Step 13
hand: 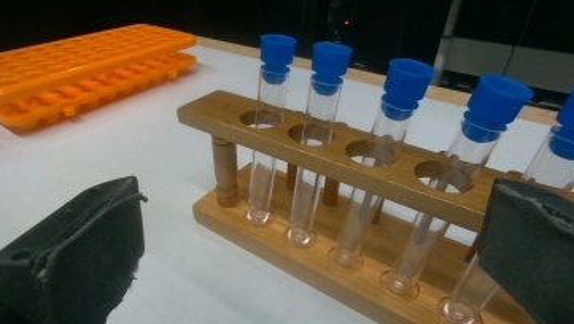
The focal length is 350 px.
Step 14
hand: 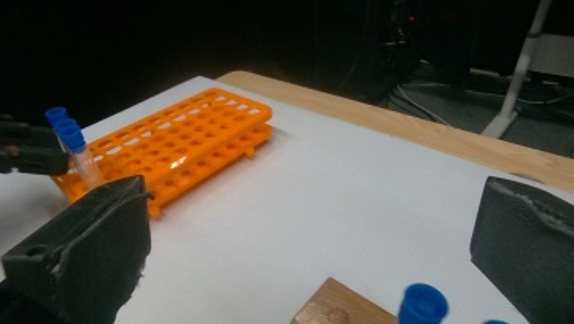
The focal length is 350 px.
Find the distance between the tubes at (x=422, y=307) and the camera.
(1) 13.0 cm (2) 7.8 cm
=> (1) 13.0 cm
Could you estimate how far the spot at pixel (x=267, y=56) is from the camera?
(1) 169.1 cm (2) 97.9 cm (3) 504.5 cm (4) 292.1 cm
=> (1) 169.1 cm
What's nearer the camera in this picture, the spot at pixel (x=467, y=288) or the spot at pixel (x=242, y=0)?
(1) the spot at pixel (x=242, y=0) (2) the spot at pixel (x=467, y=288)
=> (2) the spot at pixel (x=467, y=288)
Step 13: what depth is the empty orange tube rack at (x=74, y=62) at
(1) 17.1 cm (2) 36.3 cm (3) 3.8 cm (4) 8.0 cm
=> (2) 36.3 cm
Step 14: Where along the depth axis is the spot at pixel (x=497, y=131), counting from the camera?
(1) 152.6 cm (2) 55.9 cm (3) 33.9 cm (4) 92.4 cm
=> (1) 152.6 cm
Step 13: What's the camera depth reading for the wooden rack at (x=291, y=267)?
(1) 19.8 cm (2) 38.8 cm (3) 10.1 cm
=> (1) 19.8 cm
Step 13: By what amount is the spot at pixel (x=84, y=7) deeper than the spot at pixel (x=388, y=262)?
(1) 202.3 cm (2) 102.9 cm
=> (2) 102.9 cm
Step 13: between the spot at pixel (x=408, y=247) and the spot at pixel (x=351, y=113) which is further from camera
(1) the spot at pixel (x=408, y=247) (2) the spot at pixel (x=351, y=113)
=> (2) the spot at pixel (x=351, y=113)
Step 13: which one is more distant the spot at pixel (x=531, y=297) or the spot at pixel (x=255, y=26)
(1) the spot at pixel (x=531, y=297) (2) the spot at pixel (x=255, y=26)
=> (2) the spot at pixel (x=255, y=26)
